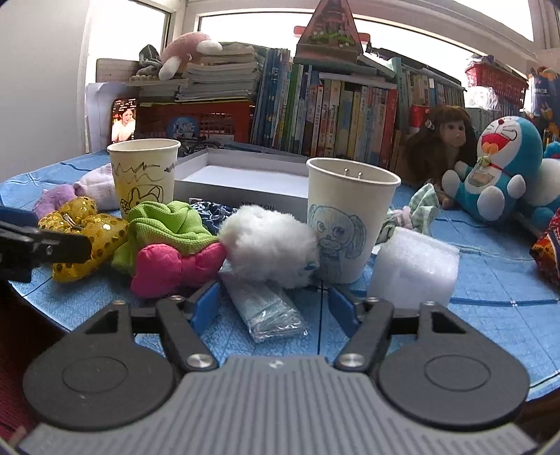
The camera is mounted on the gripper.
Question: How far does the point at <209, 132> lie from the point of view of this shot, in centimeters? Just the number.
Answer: 64.3

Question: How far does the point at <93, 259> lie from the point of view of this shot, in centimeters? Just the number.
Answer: 16.2

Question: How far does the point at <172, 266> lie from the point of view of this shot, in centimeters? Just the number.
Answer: 14.9

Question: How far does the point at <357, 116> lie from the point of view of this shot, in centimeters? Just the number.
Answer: 62.2

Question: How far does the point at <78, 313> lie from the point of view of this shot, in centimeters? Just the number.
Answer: 13.6

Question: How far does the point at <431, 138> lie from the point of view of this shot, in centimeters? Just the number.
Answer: 49.9

